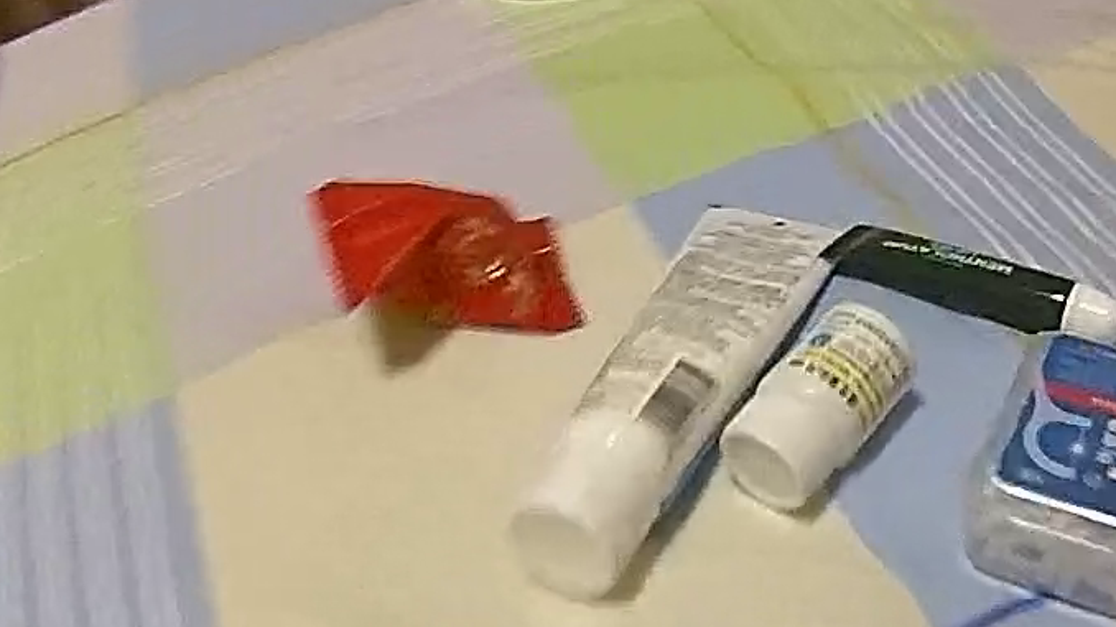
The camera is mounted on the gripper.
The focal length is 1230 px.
Q: Suppose a camera move to centre the white tube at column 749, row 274 is too small. Which side of centre will the white tube still be on, left or right?
a. left
b. right
A: b. right
Q: Suppose the picture is mirrored left-to-right. Is the red foil sachet at column 458, row 259 then to the left or right of the white tube?
a. right
b. left
A: a. right
